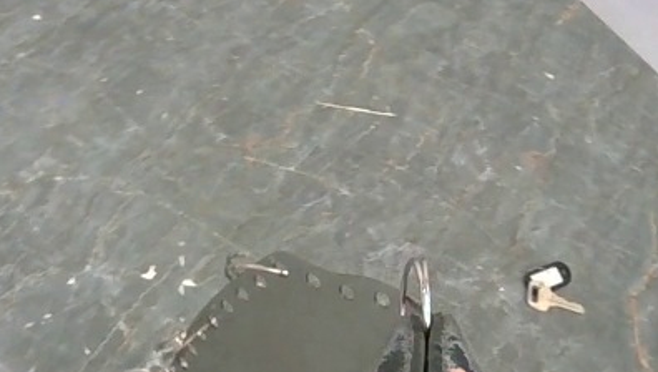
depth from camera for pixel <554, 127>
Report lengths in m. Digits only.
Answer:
0.68
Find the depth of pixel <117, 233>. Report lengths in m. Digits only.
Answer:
0.50
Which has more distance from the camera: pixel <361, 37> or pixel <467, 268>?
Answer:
pixel <361, 37>
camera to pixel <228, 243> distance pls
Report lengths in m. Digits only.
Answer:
0.51
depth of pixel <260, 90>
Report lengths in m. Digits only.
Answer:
0.61
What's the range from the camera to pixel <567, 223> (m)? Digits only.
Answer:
0.61
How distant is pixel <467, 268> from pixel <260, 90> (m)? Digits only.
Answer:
0.22
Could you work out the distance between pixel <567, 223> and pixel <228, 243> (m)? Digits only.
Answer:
0.30
